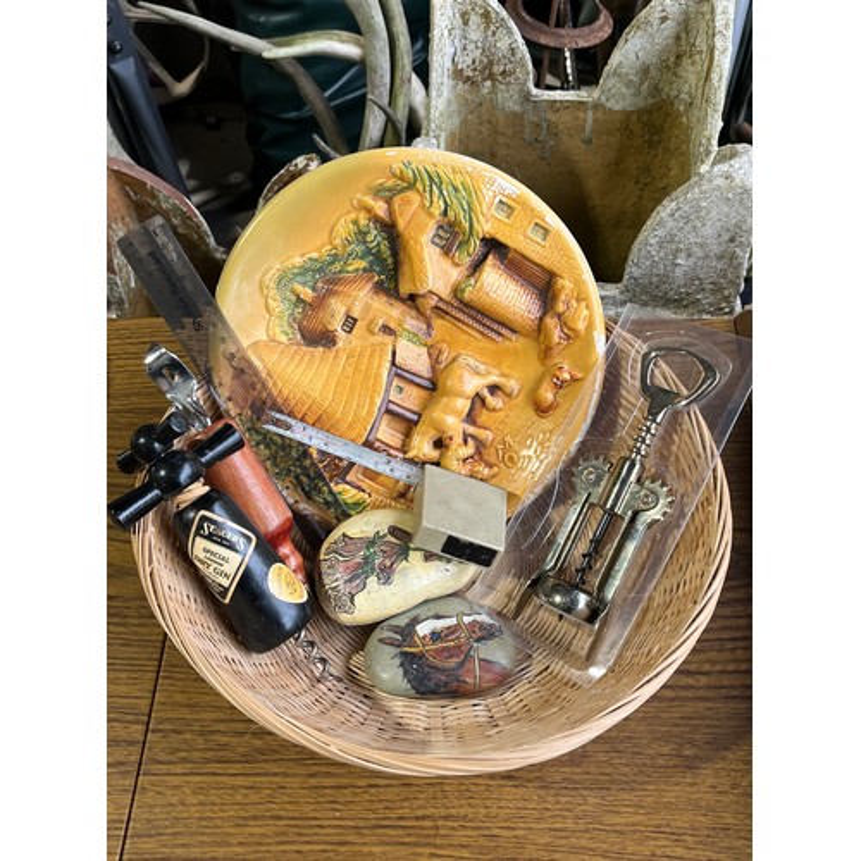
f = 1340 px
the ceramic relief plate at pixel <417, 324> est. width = 24.7 cm
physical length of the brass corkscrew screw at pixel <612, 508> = 17.6 cm
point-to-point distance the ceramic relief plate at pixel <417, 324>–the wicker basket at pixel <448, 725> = 25.8 cm
